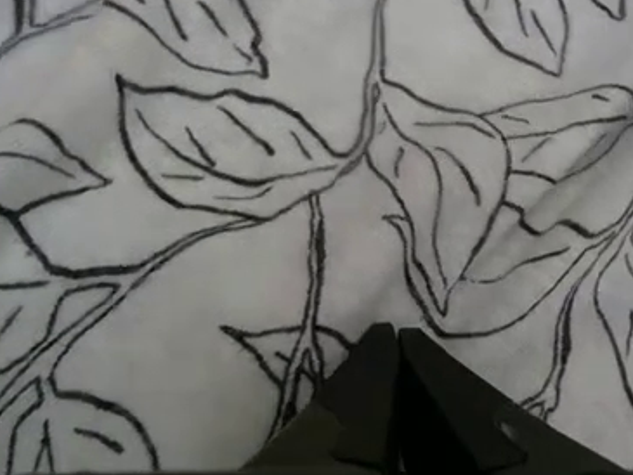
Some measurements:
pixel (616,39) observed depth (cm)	12.4
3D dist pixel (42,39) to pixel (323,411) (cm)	8.9
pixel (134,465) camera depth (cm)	9.6
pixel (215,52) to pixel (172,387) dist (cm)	6.5
